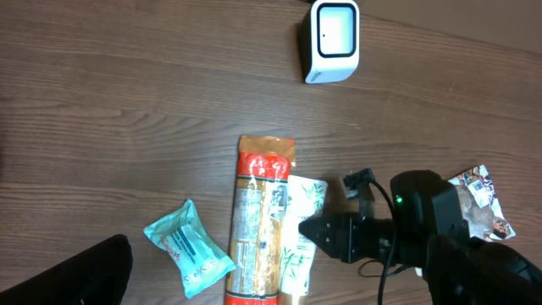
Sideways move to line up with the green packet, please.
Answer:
0.139 meters left, roughly.
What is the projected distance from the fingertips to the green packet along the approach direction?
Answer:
0.239 meters in the pointing direction.
